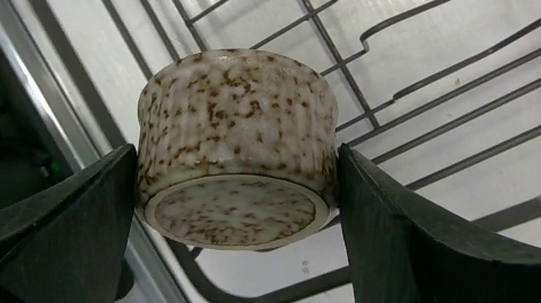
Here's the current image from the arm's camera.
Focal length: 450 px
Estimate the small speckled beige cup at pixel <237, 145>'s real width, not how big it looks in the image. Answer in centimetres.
6.0
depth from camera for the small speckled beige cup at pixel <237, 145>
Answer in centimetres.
12.0
